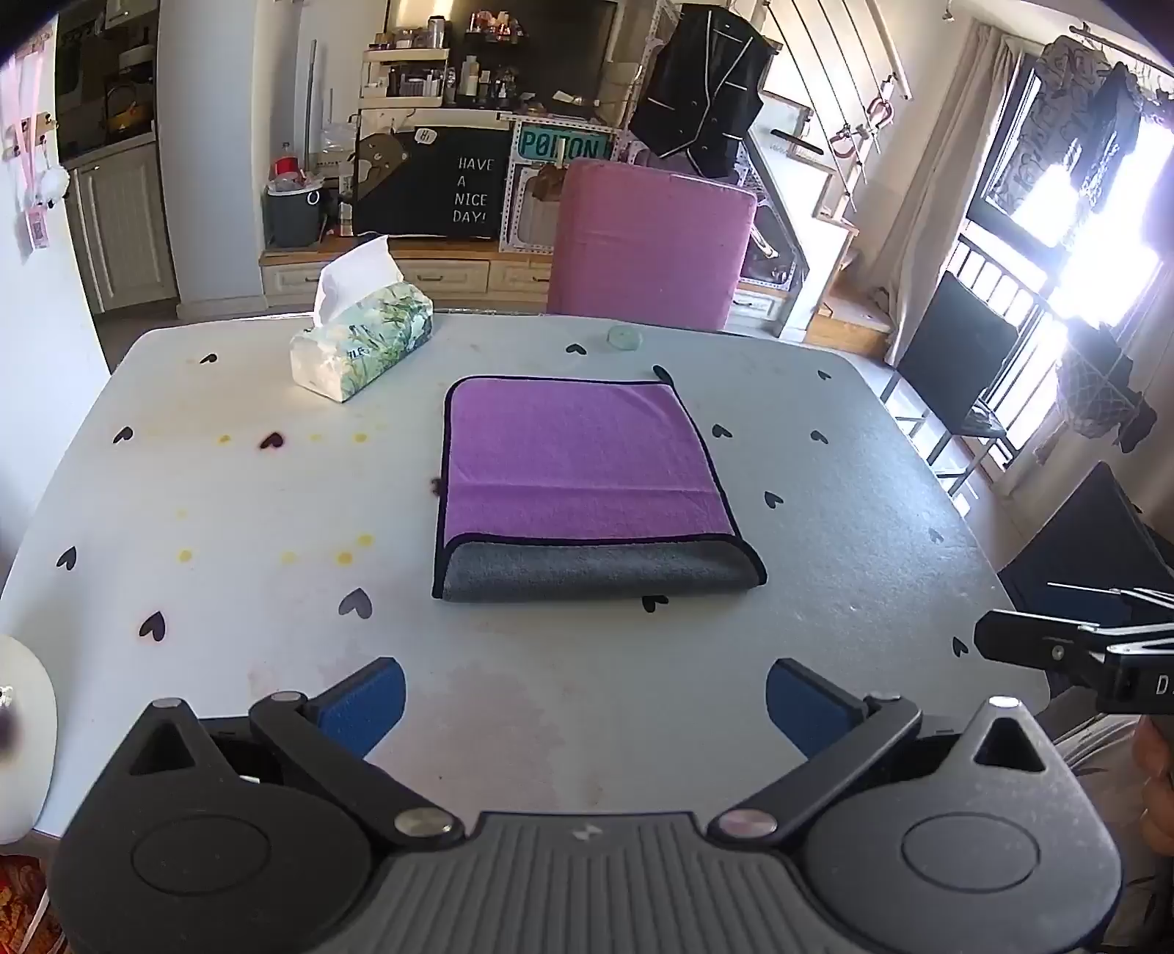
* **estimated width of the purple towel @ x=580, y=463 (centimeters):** 29.2
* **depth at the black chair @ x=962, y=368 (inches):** 57.8
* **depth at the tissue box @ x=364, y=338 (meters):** 0.535
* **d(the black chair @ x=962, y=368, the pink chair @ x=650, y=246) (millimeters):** 1196
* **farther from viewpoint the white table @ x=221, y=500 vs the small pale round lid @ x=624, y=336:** small pale round lid
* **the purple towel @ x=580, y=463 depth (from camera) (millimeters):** 555
